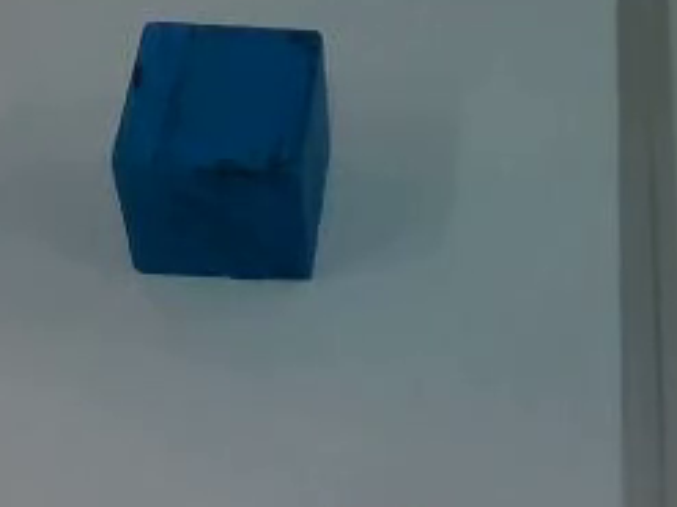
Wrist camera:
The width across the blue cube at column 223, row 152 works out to 5.8 cm.
